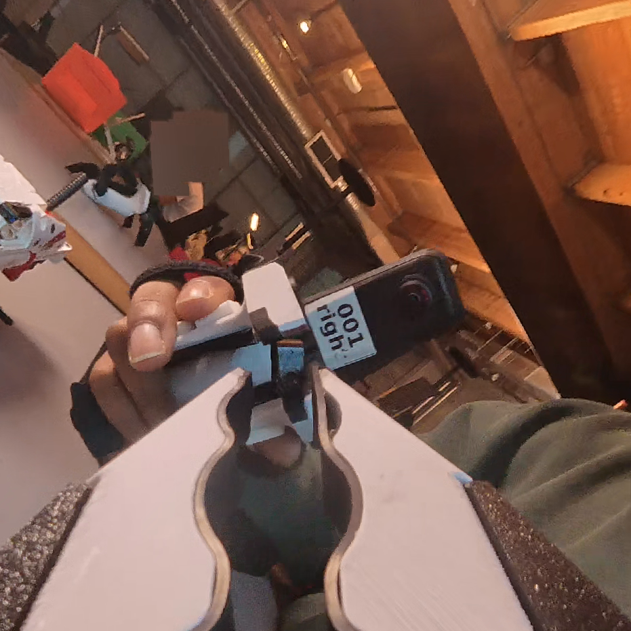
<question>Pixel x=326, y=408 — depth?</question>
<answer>roughly 12.2 cm</answer>
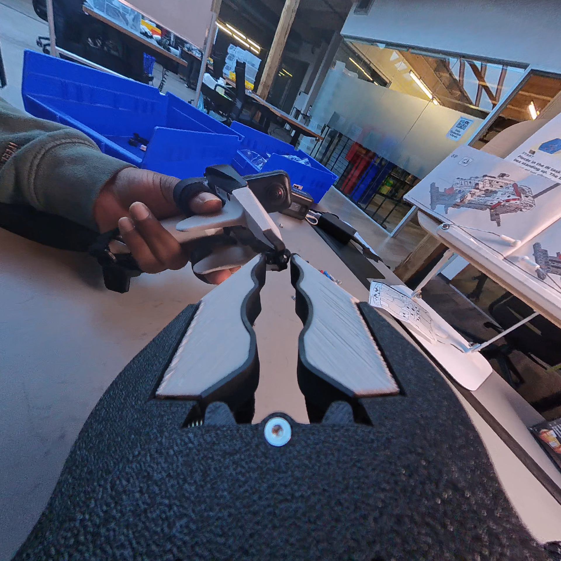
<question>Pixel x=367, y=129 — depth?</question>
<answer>roughly 456.1 cm</answer>
